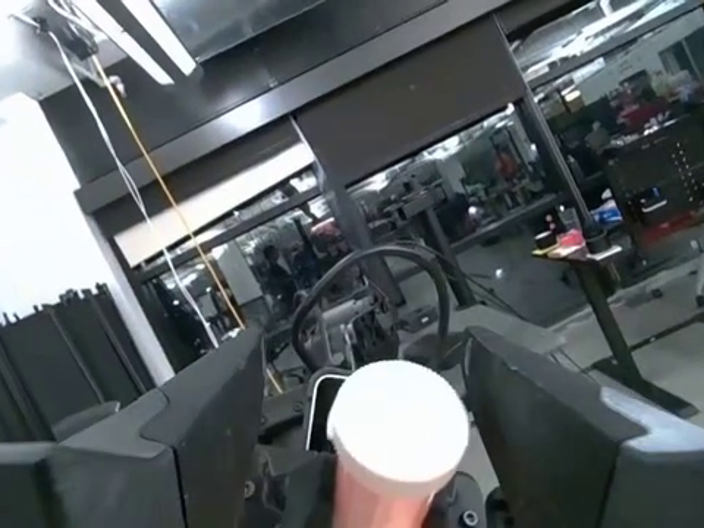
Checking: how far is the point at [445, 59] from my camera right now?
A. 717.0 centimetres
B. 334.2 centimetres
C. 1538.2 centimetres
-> B
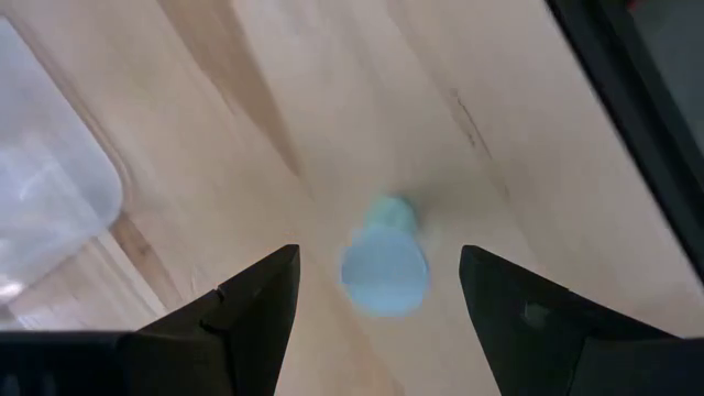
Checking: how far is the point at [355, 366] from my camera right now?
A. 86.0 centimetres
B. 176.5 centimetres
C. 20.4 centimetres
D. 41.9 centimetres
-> C
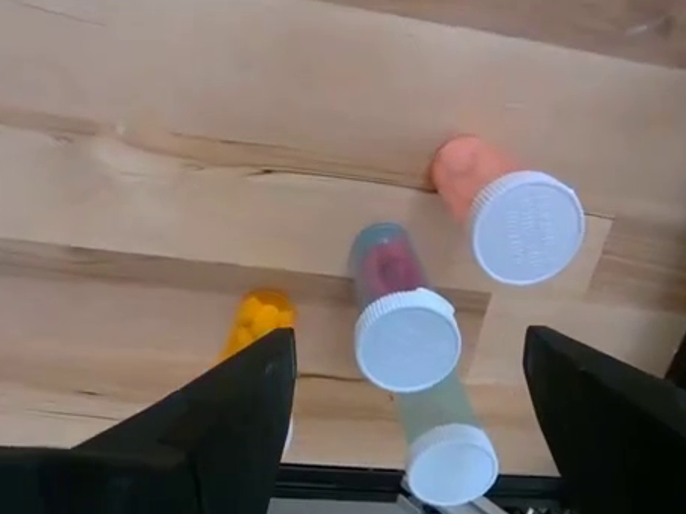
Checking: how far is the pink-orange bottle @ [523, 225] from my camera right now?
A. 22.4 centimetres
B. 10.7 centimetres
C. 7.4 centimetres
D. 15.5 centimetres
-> B
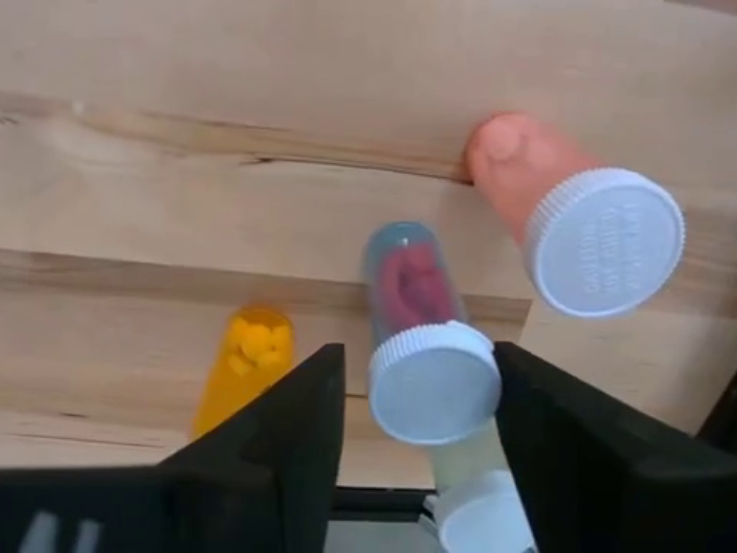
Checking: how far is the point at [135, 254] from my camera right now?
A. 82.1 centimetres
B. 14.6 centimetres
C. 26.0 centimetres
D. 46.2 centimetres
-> B
